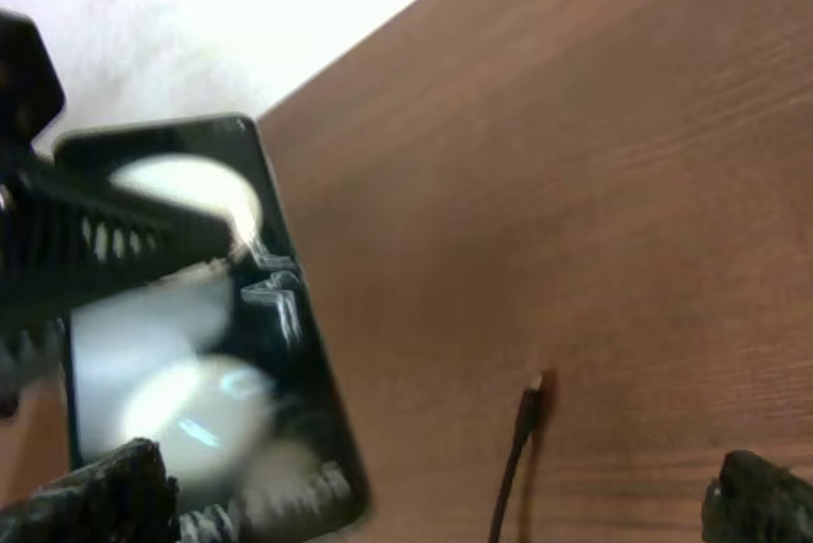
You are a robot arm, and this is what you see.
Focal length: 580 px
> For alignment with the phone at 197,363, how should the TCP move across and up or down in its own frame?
7.4 centimetres to the left, then 2.6 centimetres down.
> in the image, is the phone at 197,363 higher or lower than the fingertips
Higher.
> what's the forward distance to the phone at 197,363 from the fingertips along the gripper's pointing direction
7.0 centimetres.
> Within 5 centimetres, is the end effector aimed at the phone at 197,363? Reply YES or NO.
NO.
